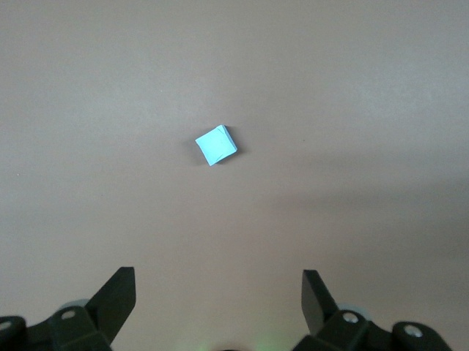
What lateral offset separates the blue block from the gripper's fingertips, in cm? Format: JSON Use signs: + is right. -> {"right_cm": -2.9}
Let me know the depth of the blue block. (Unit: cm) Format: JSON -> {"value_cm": 56.3}
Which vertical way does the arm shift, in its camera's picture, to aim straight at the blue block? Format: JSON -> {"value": "up"}
